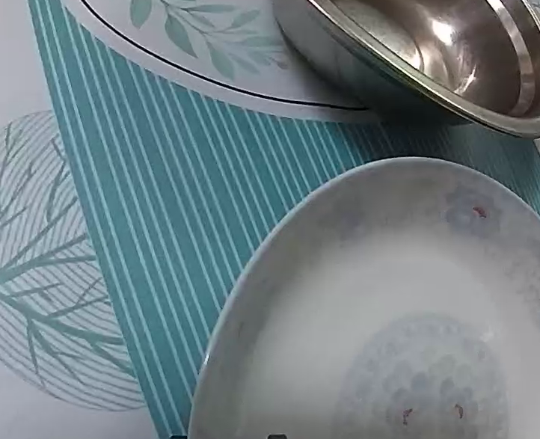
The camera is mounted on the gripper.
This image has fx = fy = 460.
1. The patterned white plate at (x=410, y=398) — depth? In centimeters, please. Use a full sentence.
The patterned white plate at (x=410, y=398) sits 14.1 cm from the camera.
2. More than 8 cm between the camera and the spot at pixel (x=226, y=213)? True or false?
true
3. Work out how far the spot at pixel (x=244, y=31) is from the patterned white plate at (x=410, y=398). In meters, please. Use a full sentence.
The spot at pixel (x=244, y=31) and the patterned white plate at (x=410, y=398) are 0.151 m apart.
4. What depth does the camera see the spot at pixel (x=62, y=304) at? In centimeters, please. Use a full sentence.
Seen from the camera, the spot at pixel (x=62, y=304) lies at a depth of 11.9 cm.
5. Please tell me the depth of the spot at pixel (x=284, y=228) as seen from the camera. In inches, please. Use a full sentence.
Along the camera's viewing axis, the spot at pixel (x=284, y=228) is 4.6 in out.
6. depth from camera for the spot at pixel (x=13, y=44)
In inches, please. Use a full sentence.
The z-distance from the camera to the spot at pixel (x=13, y=44) is 5.6 in.
